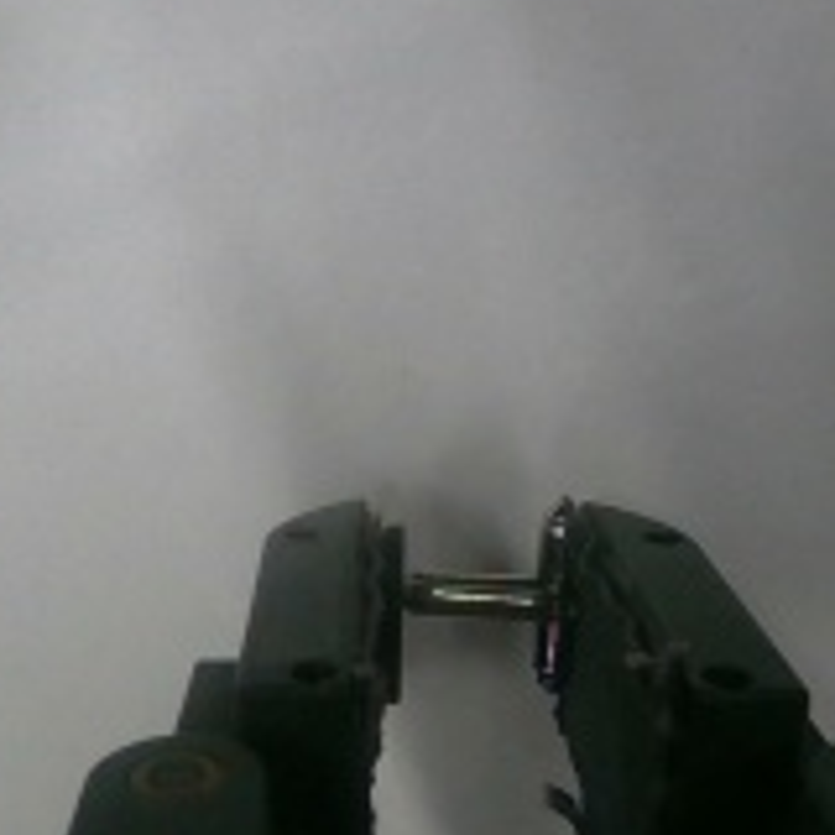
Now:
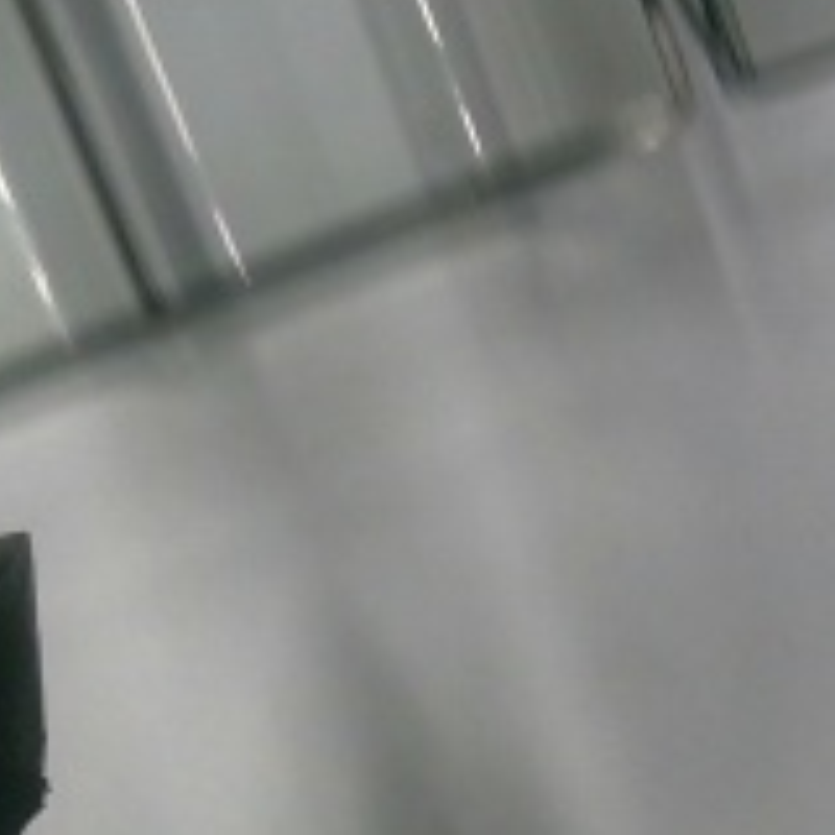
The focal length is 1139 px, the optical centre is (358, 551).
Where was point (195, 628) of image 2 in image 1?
[69, 293]
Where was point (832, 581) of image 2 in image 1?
out of view
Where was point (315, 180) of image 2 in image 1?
out of view
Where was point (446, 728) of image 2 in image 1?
[447, 435]
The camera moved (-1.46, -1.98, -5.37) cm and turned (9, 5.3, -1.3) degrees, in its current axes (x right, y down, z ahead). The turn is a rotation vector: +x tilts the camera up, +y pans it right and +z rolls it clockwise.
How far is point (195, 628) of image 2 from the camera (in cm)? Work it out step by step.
Match in image 1: (69, 293)
Lens distortion: small
Without the rotation = (69, 293) rotated by (-9, -5.3, 1.3) degrees = (-34, 464)
Disparity in x = -34 - 195 = -229 px
Pixels from centre = -34 - 358 = -392 px
Depth = (focal length * move right - pixels from centre * move ahead) / disparity = (1139 * (-1.46) - (-392) * (-5.37)) / (-229) = (-1662.94 - 2105.04) / (-229) = -3767.98 / (-229) = 16.5 cm
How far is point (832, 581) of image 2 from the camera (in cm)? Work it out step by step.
Match in image 1: out of view, so can't triangulate
Estimated depth ~ 17.3 cm
